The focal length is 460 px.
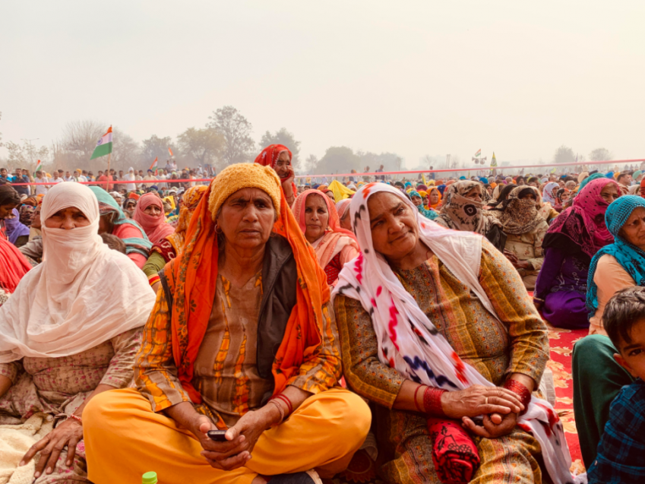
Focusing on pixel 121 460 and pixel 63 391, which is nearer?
pixel 121 460

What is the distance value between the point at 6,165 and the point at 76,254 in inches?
2114

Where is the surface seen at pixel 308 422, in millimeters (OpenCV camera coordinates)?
(-59, 737, 1890)

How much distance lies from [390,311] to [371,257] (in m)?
0.27

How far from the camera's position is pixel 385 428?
2.22m

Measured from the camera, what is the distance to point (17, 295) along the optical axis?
2.55 m

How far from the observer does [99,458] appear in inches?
73.7

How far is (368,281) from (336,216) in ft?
6.74

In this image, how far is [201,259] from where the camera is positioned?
215 cm

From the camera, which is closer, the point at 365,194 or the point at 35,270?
the point at 365,194

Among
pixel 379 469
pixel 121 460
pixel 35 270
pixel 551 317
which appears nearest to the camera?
pixel 121 460

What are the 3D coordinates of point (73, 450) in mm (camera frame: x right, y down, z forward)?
(-1124, 942, 2090)

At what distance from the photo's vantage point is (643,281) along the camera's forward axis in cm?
307

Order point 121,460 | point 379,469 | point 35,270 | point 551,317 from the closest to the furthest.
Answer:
point 121,460 → point 379,469 → point 35,270 → point 551,317

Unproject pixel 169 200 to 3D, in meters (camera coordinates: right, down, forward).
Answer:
(-4.42, -1.19, 13.41)

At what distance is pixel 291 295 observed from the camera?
2170 millimetres

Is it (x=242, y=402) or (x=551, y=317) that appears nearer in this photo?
(x=242, y=402)

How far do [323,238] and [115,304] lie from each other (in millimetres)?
1857

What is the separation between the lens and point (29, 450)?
2.12 meters

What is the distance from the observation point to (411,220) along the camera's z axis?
220cm

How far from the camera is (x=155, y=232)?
561 cm

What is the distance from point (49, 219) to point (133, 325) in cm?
79

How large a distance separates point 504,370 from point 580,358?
1.06ft
